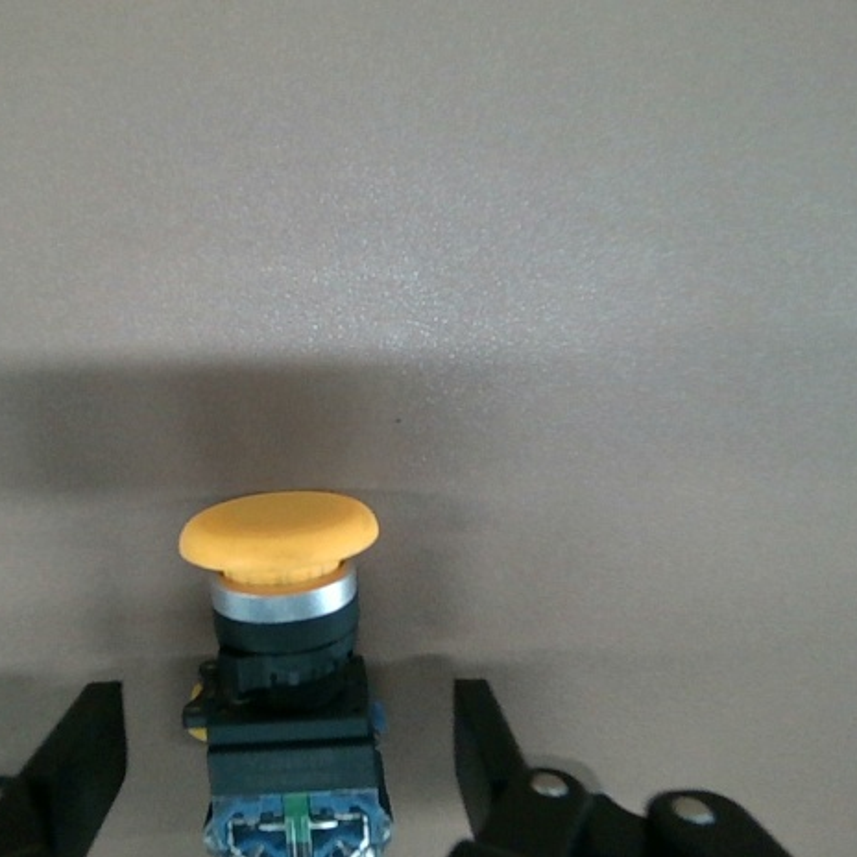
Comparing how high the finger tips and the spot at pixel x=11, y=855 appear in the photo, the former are higher.
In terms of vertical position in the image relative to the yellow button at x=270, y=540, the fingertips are further down.
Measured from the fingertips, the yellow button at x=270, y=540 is 0.05 m away.
